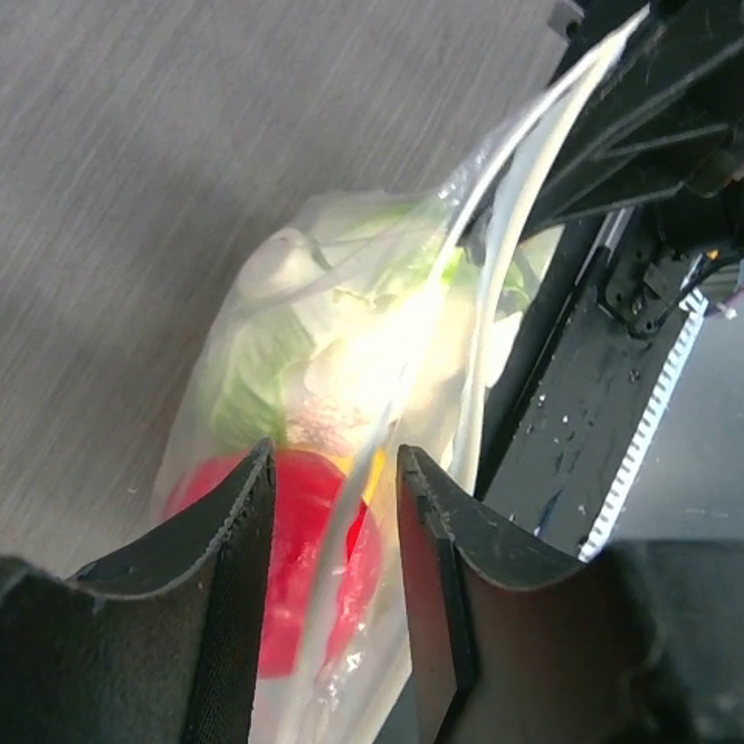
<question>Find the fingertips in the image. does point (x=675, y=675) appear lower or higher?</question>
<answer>lower</answer>
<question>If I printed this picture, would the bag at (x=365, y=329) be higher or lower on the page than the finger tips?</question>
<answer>higher</answer>
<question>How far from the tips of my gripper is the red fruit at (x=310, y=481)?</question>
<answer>5.1 cm</answer>
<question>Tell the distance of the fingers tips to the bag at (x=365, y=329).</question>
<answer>6.1 cm</answer>
